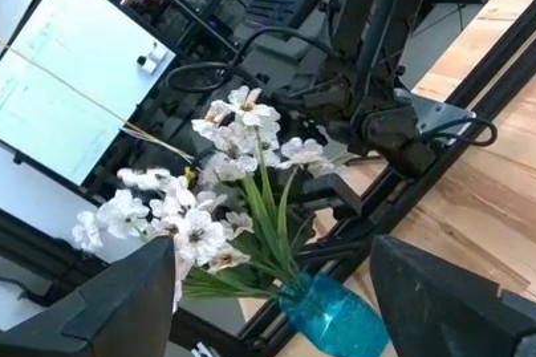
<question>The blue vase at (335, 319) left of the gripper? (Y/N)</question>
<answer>N</answer>
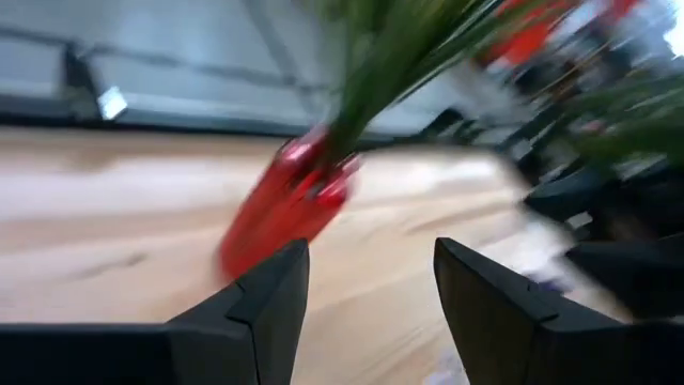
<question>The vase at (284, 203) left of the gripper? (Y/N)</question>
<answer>Y</answer>
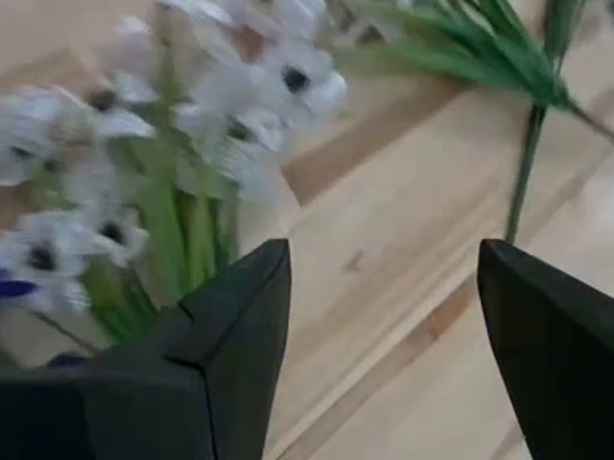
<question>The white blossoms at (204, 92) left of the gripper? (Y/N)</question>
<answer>Y</answer>
